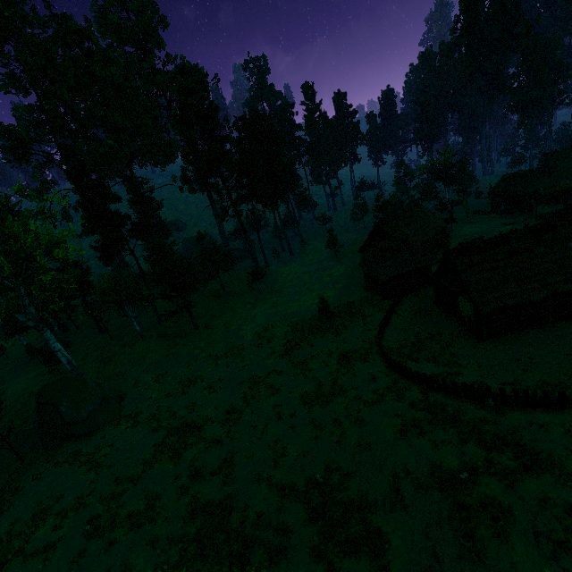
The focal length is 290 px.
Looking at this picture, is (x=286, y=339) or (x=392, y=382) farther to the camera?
(x=286, y=339)

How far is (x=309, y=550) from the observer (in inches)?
545

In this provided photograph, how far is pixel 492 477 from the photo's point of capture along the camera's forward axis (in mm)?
13141

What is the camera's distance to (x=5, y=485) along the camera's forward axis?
81.1ft

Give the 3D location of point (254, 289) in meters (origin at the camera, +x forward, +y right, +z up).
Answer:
(51.84, -5.75, -0.57)

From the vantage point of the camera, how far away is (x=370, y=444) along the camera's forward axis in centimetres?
1747

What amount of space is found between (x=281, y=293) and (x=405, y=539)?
37721mm

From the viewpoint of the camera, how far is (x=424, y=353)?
88.0 ft

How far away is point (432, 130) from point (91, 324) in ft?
314

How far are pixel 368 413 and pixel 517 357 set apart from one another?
540 inches

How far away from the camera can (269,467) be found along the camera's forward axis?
61.7 feet

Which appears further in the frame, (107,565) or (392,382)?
(392,382)

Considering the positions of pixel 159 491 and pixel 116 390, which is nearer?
pixel 159 491

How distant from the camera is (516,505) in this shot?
12.0 m

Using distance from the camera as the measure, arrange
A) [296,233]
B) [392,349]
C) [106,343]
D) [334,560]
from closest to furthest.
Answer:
[334,560]
[392,349]
[106,343]
[296,233]

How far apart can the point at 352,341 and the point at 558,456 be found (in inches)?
687

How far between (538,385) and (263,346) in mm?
24890

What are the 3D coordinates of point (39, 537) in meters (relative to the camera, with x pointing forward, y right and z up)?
(18.55, -15.97, -16.32)

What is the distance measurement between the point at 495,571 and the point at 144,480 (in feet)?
68.3

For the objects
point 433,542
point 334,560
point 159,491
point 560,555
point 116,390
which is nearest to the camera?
point 560,555

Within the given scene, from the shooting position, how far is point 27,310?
30422mm

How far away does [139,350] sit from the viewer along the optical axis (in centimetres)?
3866

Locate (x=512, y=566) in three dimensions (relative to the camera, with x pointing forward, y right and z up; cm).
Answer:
(1072, 849, -1050)
